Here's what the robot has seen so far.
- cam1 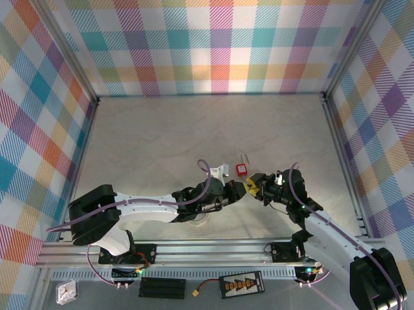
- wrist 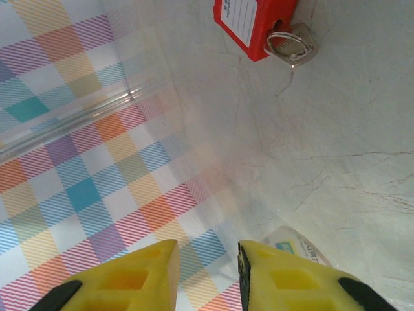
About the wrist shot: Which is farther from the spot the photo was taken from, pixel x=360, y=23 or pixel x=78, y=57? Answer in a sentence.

Of the pair pixel x=360, y=23 and pixel x=78, y=57, the one farther out is pixel x=78, y=57.

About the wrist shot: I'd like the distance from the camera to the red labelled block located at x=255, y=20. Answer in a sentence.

The red labelled block located at x=255, y=20 appears at a camera distance of 12.9 cm.

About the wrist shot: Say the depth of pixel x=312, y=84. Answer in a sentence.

Pixel x=312, y=84 is at a depth of 14.6 cm.

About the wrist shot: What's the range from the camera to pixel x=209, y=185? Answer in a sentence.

From where the picture was taken, pixel x=209, y=185 is about 50.8 cm away.

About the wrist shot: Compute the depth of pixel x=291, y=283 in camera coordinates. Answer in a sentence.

The estimated depth of pixel x=291, y=283 from the camera is 7.2 cm.

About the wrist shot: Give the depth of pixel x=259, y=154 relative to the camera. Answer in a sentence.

Pixel x=259, y=154 appears at a camera distance of 24.9 cm.

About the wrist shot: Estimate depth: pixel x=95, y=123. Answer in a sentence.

Seen from the camera, pixel x=95, y=123 lies at a depth of 90.0 cm.

